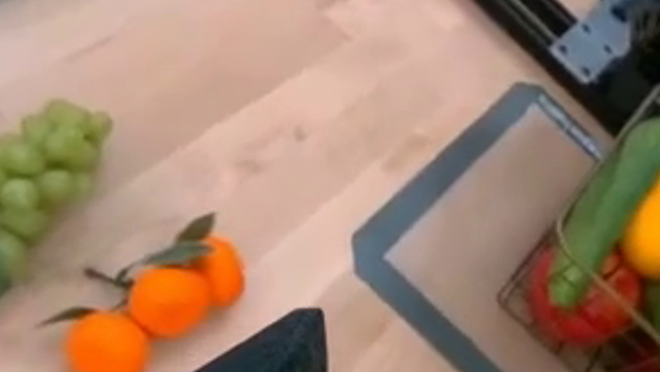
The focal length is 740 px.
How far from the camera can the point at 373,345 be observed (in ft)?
1.640

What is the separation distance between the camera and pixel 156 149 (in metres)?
0.523

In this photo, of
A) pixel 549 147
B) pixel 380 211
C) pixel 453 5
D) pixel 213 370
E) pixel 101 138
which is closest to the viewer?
pixel 213 370

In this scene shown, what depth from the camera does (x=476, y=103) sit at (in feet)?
2.130

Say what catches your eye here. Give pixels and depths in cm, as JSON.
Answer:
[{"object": "basket", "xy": [622, 364], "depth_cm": 50.7}]

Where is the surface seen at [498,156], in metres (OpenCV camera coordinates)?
(0.147, -0.026, 0.629)

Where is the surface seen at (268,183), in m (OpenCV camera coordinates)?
(-0.041, -0.001, 0.537)

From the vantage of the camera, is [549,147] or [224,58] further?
[549,147]

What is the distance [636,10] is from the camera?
76.1cm

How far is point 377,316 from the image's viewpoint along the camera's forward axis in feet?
1.681

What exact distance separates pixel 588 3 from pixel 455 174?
0.319 m

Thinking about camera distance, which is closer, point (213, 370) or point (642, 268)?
point (213, 370)

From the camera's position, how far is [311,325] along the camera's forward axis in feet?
0.326

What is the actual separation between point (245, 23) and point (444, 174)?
0.197m

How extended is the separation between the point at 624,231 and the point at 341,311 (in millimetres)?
207

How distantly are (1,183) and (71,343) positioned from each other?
9.4 centimetres

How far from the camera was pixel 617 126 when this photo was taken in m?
0.693

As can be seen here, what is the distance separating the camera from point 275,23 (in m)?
0.617
